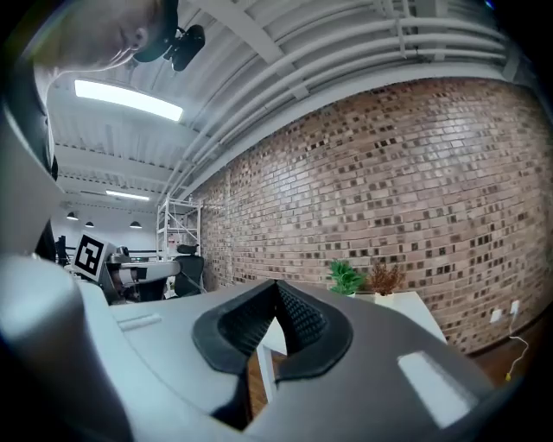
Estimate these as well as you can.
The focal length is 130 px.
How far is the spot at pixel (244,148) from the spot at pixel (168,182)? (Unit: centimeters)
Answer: ~210.6 cm.
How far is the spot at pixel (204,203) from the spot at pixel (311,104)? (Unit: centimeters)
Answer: ~215.2 cm.
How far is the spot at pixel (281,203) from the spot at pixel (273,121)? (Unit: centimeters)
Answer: ~101.3 cm.
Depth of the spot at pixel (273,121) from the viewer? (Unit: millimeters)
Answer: ~1334 mm.
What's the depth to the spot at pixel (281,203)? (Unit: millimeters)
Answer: ~1172 mm.
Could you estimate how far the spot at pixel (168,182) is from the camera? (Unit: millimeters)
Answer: ~2340 mm.
